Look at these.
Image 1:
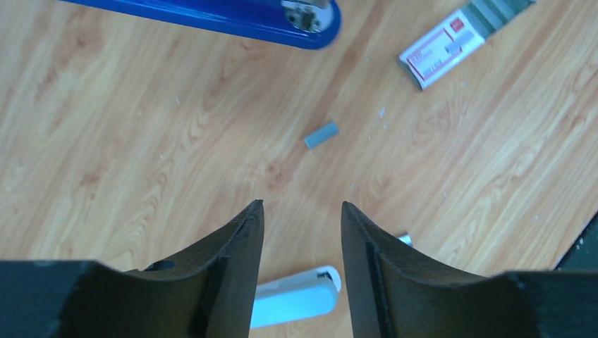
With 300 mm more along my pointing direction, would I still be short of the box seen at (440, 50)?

no

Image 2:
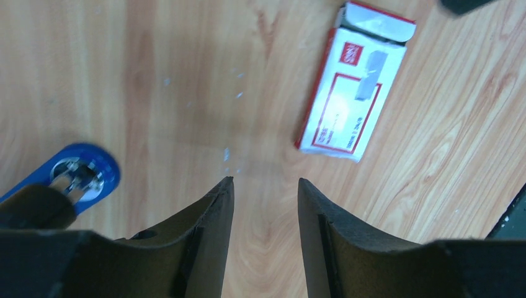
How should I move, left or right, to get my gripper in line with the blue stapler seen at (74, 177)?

left

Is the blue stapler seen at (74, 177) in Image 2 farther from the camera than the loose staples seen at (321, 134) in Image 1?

no

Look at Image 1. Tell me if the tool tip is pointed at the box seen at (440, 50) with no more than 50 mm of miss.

no

